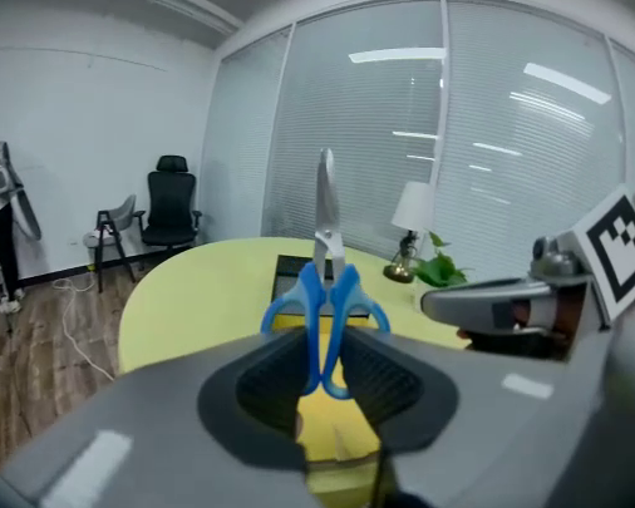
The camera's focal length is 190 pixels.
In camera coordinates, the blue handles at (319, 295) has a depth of 106 mm.
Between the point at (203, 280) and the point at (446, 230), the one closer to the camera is the point at (203, 280).
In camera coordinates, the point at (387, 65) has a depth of 701 mm.
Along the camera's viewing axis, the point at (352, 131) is 913 mm out.
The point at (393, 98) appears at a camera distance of 749 mm.
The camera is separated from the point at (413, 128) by 749 mm.
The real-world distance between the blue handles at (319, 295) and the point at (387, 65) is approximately 1257 mm.
